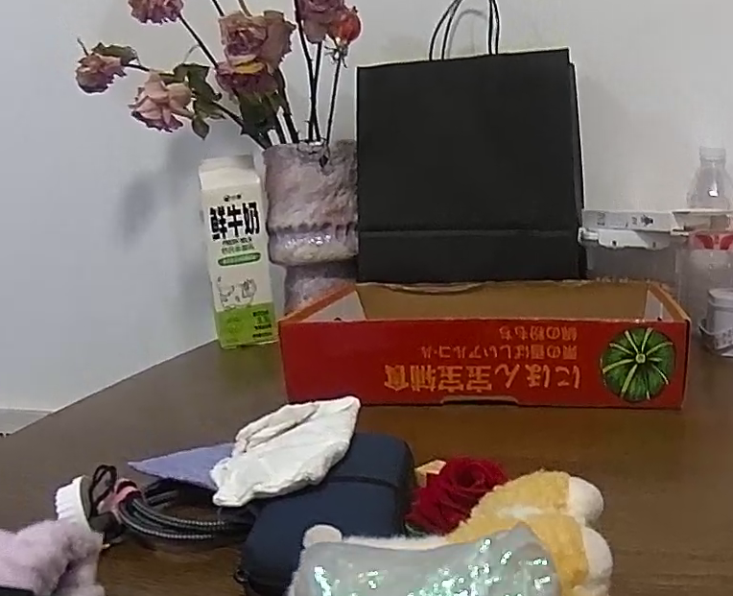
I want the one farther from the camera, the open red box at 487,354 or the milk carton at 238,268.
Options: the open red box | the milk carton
the milk carton
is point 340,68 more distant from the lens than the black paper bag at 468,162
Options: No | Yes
Yes
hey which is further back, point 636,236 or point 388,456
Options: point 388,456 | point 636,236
point 636,236
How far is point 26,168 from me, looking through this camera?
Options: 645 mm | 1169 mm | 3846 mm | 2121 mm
1169 mm
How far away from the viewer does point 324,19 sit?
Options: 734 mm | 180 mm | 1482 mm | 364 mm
734 mm
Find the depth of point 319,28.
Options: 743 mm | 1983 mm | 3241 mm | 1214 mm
743 mm
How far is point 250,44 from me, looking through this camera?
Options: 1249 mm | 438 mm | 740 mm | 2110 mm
740 mm
